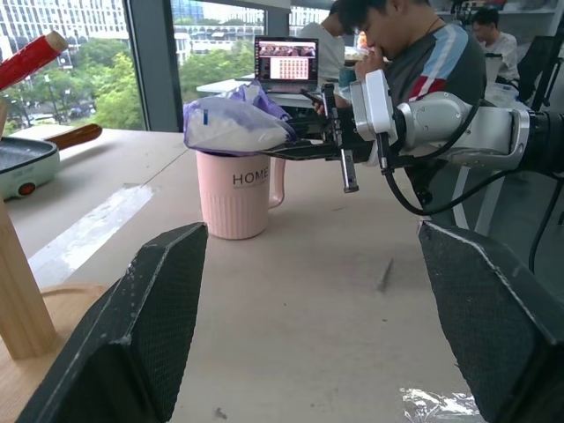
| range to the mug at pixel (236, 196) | 34.7 centimeters |
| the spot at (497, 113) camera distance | 34.2 centimeters |
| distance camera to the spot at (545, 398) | 6.0 centimeters |
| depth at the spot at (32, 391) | 20.5 centimeters |
